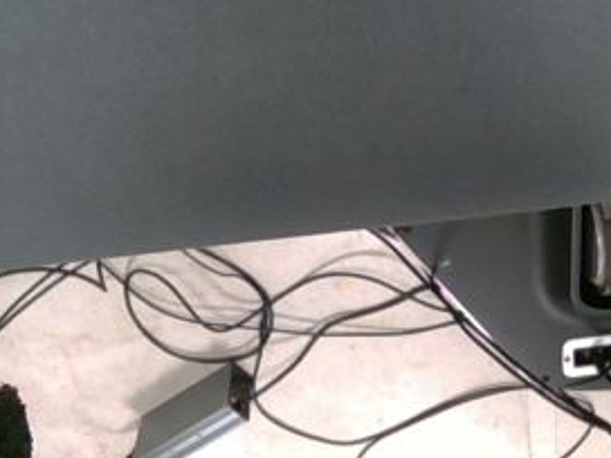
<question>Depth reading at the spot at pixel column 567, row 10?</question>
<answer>Around 6.9 in.</answer>
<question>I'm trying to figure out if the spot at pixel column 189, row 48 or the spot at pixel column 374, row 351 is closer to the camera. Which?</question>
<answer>Should be the spot at pixel column 189, row 48.</answer>
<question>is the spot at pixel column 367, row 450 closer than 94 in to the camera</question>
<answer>Yes.</answer>
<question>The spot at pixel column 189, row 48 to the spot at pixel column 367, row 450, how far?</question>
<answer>It's about 55.2 in.</answer>
